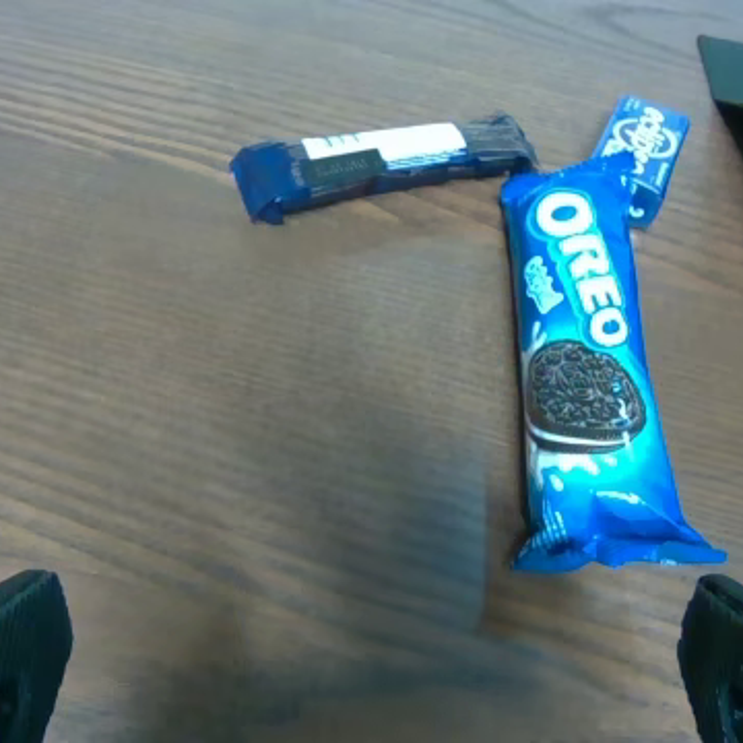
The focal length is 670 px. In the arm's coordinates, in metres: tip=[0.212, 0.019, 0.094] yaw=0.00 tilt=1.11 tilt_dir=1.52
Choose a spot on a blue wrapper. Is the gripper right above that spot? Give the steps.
Blue wrapper: at (601, 486)
Going straight down, the gripper lands at: (321, 734)
Offset right in the picture ≈ 0.075 m
Offset up in the picture ≈ 0.060 m
Picture right, in the arm's axes = (cos(yaw), sin(yaw)) = (cos(0.00), sin(0.00)) = (1.000, 0.000)
Picture up, in the arm's axes = (-sin(yaw), cos(yaw)) = (0.000, 1.000)
Move = offset right · picture right + offset up · picture up = 0.075 · (1.000, 0.000) + 0.060 · (0.000, 1.000) = (0.075, 0.060) m
Target = tip + move = (0.212, 0.019) + (0.075, 0.060) = (0.287, 0.079) m
Distance to move = √(0.075² + 0.060²) = 0.096 m
Lined up (within 0.02 m)? 0.096 ≥ 0.02, so no
